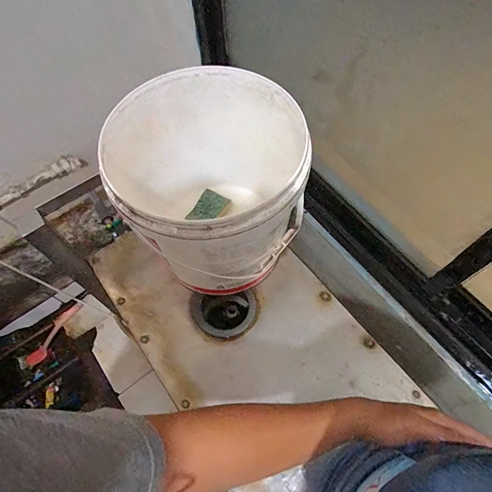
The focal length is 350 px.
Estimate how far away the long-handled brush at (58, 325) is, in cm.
146.1
